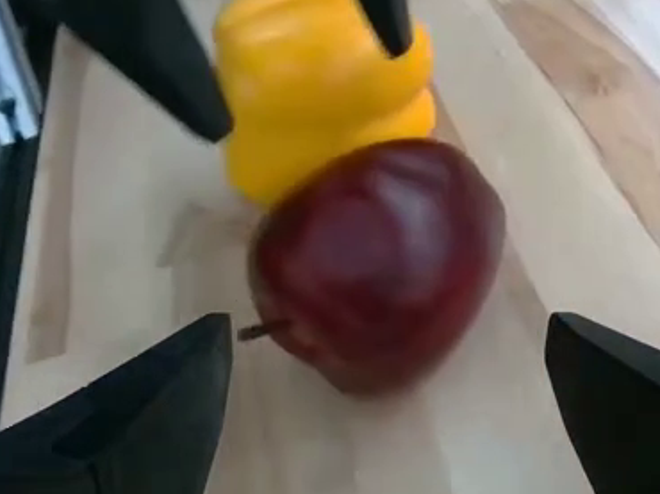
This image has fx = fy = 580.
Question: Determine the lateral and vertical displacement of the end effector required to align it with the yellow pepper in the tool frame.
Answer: 0.017 m left, then 0.035 m up

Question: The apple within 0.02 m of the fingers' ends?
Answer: no

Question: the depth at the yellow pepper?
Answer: 0.180 m

